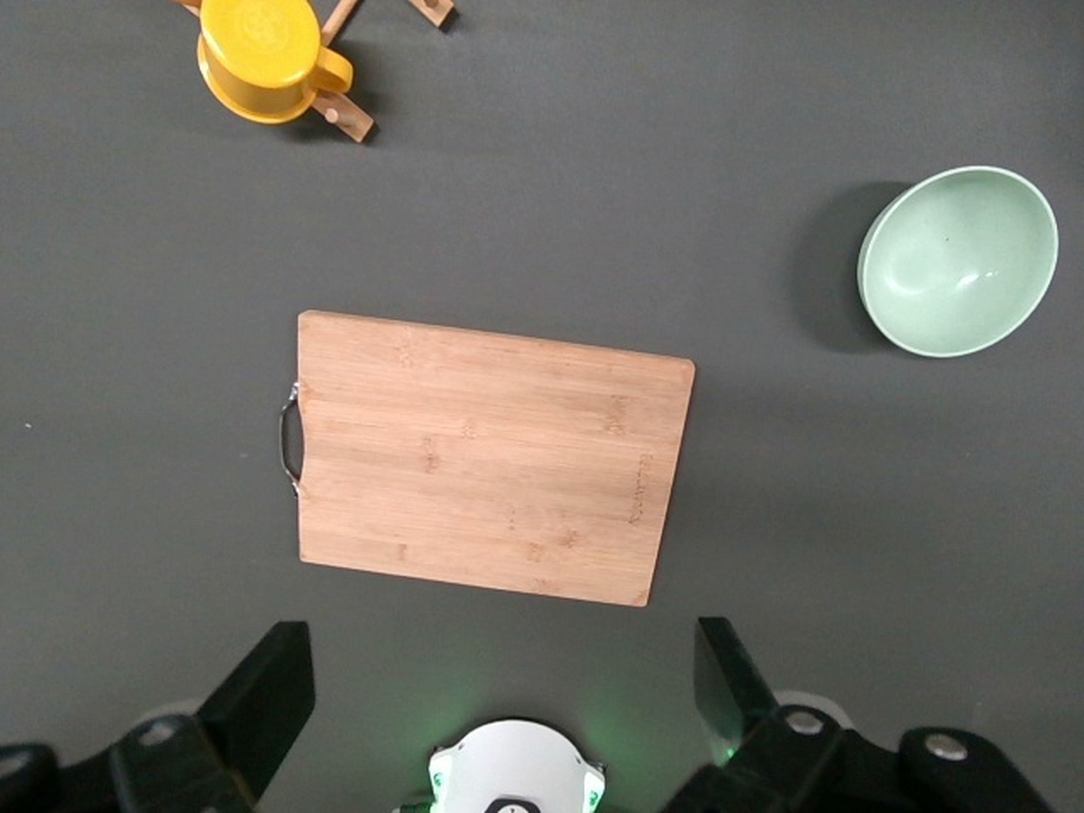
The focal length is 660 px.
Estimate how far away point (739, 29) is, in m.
0.472
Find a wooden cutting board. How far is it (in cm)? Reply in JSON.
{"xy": [476, 458], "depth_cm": 57.4}
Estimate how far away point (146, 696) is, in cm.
69.1
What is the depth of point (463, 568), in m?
0.612
